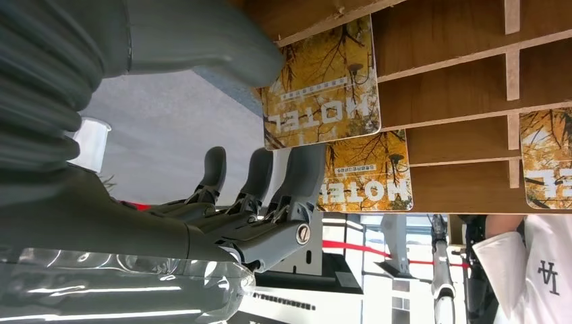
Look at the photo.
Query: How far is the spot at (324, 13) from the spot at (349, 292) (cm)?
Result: Measured point to point, the spot at (324, 13) and the spot at (349, 292) are 110.3cm apart.
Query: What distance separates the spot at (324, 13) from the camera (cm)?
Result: In camera coordinates, the spot at (324, 13) has a depth of 10.0cm.
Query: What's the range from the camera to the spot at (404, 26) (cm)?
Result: Measured from the camera, the spot at (404, 26) is 10.6cm away.
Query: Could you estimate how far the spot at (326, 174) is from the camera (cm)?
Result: Along the camera's viewing axis, the spot at (326, 174) is 16.0cm out.
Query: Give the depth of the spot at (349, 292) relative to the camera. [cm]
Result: The camera sees the spot at (349, 292) at a depth of 105.5cm.
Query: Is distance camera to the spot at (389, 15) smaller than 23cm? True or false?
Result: True
